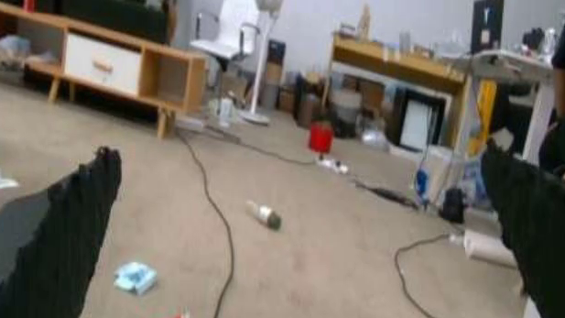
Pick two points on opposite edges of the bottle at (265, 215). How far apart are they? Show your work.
True size ≈ 16.2 cm
Opposite edges: (247, 201), (279, 226)
Apparent size = sqrt((279 - 247)^2 + (226 - 201)^2) = 41 px
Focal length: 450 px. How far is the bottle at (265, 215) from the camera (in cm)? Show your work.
Distance from the camera = focal length * true size / apparent size = 450 * 16.2 / 41 = 177.8 cm
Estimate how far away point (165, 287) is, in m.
1.158
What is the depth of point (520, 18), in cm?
495.2
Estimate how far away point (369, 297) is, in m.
1.404
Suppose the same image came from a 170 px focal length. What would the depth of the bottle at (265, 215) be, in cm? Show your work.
Distance from the camera = focal length * true size / apparent size = 170 * 16.2 / 41 = 67.2 cm
